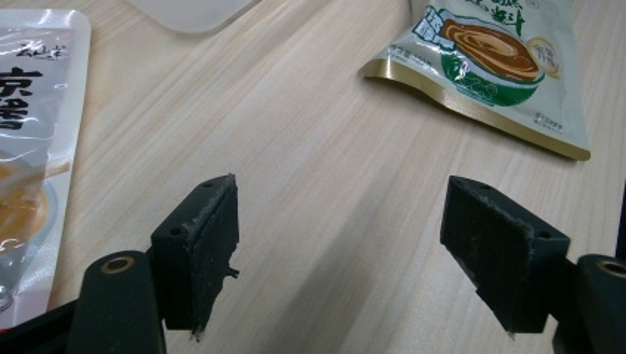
(1) Is the spot at pixel (207, 269) less than 10 cm out from the lens?
a) No
b) Yes
Solution: b
(2) How far into the scene is the spot at pixel (282, 43), counting from the camera?
a) 17.7 cm
b) 29.5 cm
Solution: a
(3) Roughly how far is the spot at pixel (259, 164) from the spot at pixel (207, 269) in the actual scene?
a) 47.1 cm
b) 25.8 cm
c) 14.2 cm
d) 7.8 cm
Solution: d
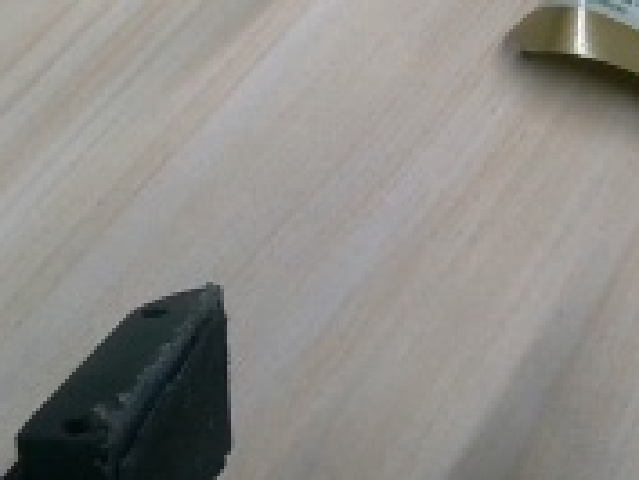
(4) Is the spot at pixel (16, 146) less than 20 cm out from the lens?
a) Yes
b) No
Solution: a
(5) How far into the scene is the spot at pixel (240, 23), counting from the camera?
a) 17.1 cm
b) 7.8 cm
Solution: a
(6) Roughly how far is the spot at pixel (250, 113) from the spot at pixel (16, 146) in the actual scene?
a) 4.4 cm
b) 10.9 cm
c) 6.9 cm
Solution: a
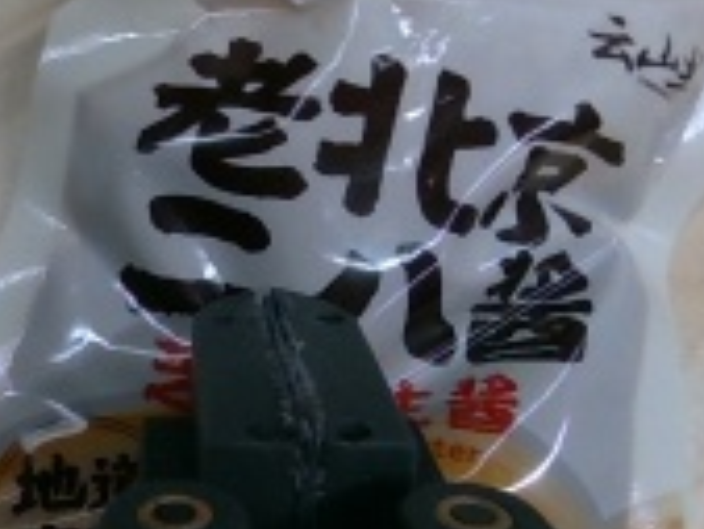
(7) Is the spot at pixel (352, 381) less than 4 cm out from the lens?
a) Yes
b) No
Solution: b
(8) How far into the scene is the spot at pixel (206, 110), counting from the camera?
a) 10.0 cm
b) 4.8 cm
Solution: a
(9) Roughly how far is the spot at pixel (352, 381) from the spot at pixel (368, 306) in the actual scene (cm)?
Solution: 1.4 cm
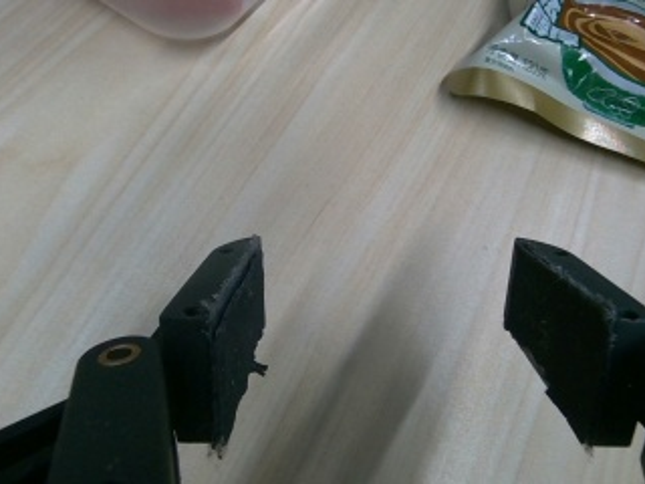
(10) Is the spot at pixel (494, 222) less than 7 cm out from the lens?
a) Yes
b) No
Solution: b
(11) How far into the scene is the spot at pixel (105, 89), counting from the camera?
a) 30.8 cm
b) 130.9 cm
c) 63.5 cm
d) 14.9 cm
Solution: d
(12) Roughly how far is the spot at pixel (494, 222) from the spot at pixel (295, 29) in the actual scene?
a) 39.4 cm
b) 20.1 cm
c) 10.2 cm
Solution: c
